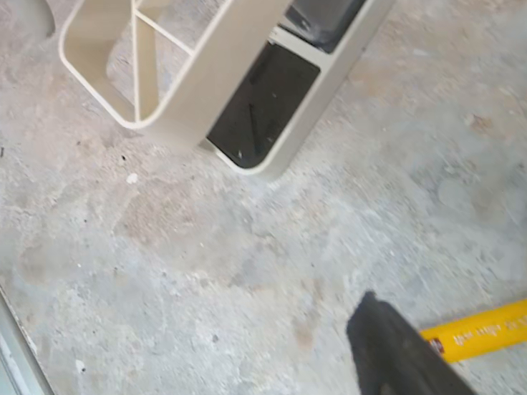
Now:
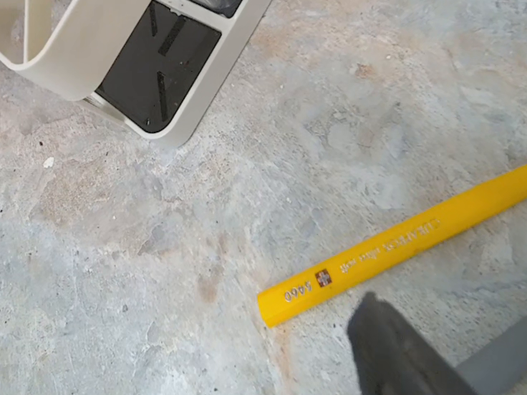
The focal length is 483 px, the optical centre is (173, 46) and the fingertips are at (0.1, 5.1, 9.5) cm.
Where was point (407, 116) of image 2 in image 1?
out of view
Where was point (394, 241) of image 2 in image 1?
[518, 320]
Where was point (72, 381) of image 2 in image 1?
out of view
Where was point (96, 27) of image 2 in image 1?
[206, 85]
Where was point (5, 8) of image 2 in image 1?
[101, 42]
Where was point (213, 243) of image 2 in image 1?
[309, 287]
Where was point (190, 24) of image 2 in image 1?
[285, 54]
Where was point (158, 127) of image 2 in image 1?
[252, 162]
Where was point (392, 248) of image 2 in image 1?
[514, 327]
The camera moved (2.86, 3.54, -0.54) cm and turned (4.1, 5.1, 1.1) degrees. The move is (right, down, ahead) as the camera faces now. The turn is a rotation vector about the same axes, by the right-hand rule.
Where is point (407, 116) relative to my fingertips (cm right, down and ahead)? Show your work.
In image 1: out of view, so can't triangulate
Depth by eye ≈ 21.7 cm
Right of the camera ≈ 10.5 cm
Down from the camera ≈ 2.9 cm
Offset = (right, down, depth) - fingertips = (10.5, 2.9, 21.7) - (0.1, 5.1, 9.5) = (10.4, -2.2, 12.2) cm
Is that point where the fingertips would close? no
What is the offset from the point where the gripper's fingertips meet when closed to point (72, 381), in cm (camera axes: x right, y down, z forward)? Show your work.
In image 1: out of view, so can't triangulate
Depth by eye ≈ 25.7 cm
Right of the camera ≈ -5.3 cm
Down from the camera ≈ 16.6 cm
Offset = (right, down, depth) - fingertips = (-5.3, 16.6, 25.7) - (0.1, 5.1, 9.5) = (-5.4, 11.5, 16.2) cm
Is that point where the fingertips would close? no
